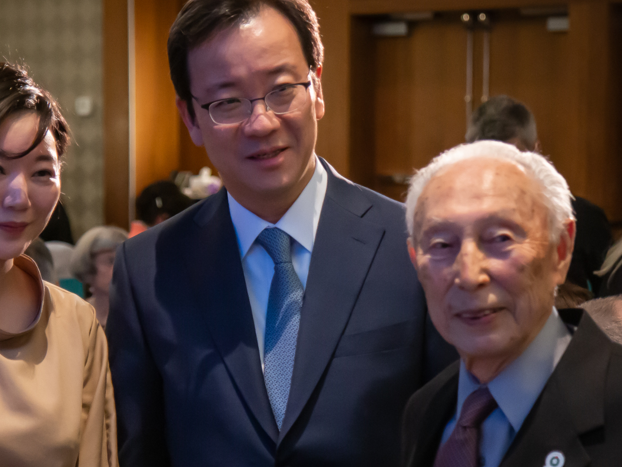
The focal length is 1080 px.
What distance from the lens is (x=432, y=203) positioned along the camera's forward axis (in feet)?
4.34

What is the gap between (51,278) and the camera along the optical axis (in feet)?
12.3

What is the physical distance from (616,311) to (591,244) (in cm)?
215

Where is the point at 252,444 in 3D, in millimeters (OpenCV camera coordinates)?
(-85, 310, 1573)

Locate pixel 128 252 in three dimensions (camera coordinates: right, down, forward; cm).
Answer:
(-30, 3, 178)

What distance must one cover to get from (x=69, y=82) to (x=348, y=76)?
8.21 ft

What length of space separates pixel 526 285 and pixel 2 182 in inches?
32.0

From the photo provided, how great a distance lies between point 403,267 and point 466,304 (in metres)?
0.40

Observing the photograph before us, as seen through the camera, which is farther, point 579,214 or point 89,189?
point 89,189

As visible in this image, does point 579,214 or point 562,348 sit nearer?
point 562,348

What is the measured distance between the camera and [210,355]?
163cm

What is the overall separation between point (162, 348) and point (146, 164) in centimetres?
673

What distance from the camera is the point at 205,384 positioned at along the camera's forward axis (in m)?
1.62

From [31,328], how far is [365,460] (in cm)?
56

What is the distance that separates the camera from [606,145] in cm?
690

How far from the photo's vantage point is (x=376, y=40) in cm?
775

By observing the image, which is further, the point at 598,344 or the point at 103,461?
the point at 103,461

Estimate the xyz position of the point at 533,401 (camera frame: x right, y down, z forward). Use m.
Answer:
(0.26, 0.20, 1.31)

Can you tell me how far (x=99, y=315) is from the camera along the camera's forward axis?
369 cm

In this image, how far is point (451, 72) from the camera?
7.50 meters

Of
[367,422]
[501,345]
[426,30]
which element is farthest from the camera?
[426,30]

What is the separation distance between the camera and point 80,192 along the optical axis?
28.1ft

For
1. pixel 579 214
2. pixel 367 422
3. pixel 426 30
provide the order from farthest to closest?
pixel 426 30 > pixel 579 214 > pixel 367 422
